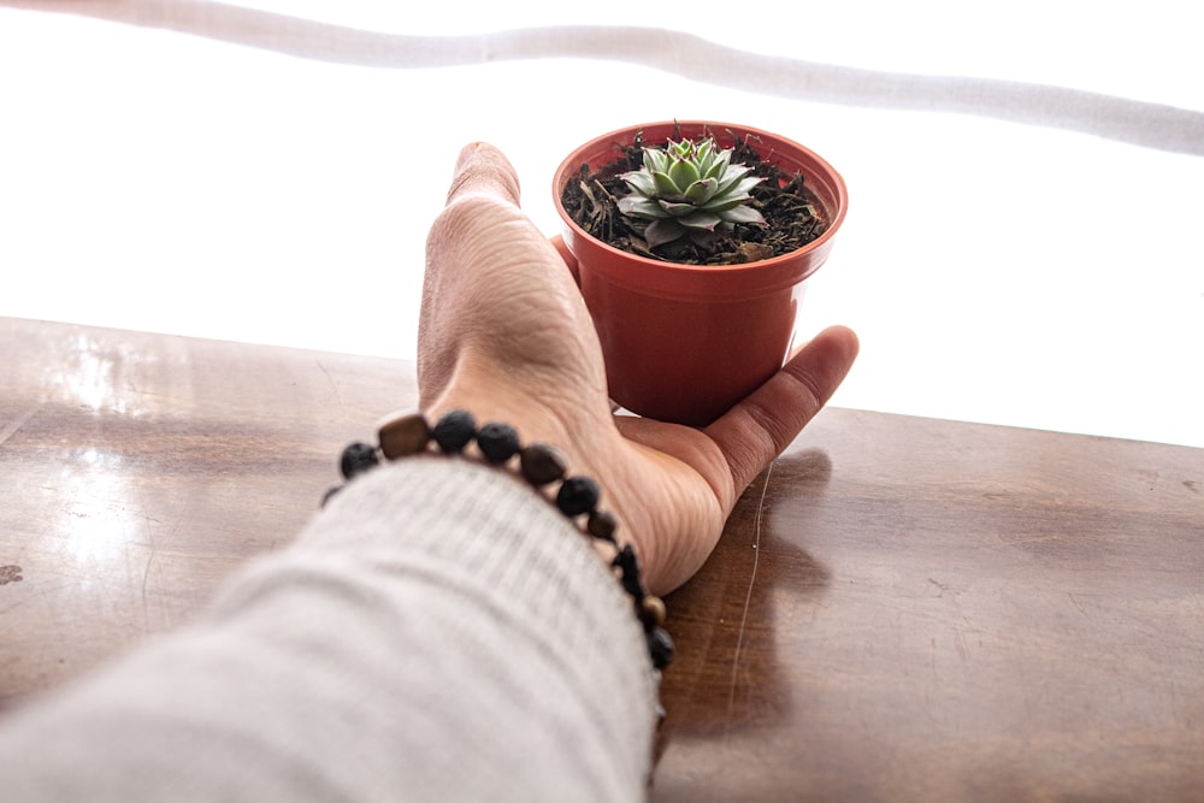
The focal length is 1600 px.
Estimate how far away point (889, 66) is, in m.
0.617
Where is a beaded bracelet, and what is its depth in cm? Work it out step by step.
Location: (536, 474)
Edges: (396, 417), (664, 604)
Size in the image = √((664 − 396)² + (604 − 417)²) = 327 px
True size ≈ 7.5 cm
Depth = focal length × true size / size in the image = 1600 × 7.5 / 327 = 36.7 cm
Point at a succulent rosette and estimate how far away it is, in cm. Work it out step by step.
Location: (689, 192)
Edges: (619, 199), (763, 179)
Size in the image = √((763 − 619)² + (199 − 179)²) = 145 px
True size ≈ 4.1 cm
Depth = focal length × true size / size in the image = 1600 × 4.1 / 145 = 45.2 cm
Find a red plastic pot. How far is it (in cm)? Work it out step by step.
Location: (695, 306)
Edges: (649, 417), (755, 130)
Size in the image = √((755 − 649)² + (417 − 130)²) = 306 px
True size ≈ 8.7 cm
Depth = focal length × true size / size in the image = 1600 × 8.7 / 306 = 45.5 cm
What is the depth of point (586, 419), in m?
0.411
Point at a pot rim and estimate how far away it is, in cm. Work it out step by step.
Location: (738, 131)
Edges: (553, 182), (847, 206)
Size in the image = √((847 − 553)² + (206 − 182)²) = 295 px
True size ≈ 8.7 cm
Depth = focal length × true size / size in the image = 1600 × 8.7 / 295 = 47.2 cm
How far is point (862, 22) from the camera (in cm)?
59.5
